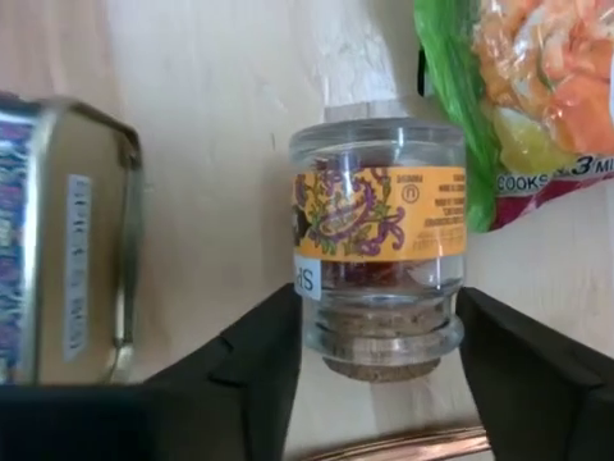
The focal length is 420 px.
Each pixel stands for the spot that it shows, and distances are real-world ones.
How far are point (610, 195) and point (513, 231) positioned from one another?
36mm

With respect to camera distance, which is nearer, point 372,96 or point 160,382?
point 160,382

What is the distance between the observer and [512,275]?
127 millimetres

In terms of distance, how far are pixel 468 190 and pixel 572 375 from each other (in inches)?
2.50

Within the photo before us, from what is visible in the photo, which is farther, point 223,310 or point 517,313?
point 223,310

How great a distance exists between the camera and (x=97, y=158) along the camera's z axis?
0.301 ft

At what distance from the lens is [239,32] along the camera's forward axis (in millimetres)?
116

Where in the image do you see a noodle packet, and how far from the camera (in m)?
[573, 90], 0.091 m

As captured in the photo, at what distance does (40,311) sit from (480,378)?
86 mm

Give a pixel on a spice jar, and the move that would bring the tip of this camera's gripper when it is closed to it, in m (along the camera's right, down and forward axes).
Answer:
(377, 243), offset (-0.006, -0.016, -0.025)

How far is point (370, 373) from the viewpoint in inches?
3.36

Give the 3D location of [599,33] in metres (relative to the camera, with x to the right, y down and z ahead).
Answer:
(0.067, -0.045, 0.089)

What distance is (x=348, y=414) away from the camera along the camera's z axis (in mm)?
127

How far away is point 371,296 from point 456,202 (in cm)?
2.7

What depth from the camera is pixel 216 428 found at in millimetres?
52

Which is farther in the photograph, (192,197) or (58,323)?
(192,197)

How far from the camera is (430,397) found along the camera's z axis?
12.9cm

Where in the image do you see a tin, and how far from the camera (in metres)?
(30, 237), 0.074 metres

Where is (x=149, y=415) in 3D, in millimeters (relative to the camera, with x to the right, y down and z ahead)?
(-14, 16, 37)

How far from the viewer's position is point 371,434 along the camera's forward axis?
12.9cm
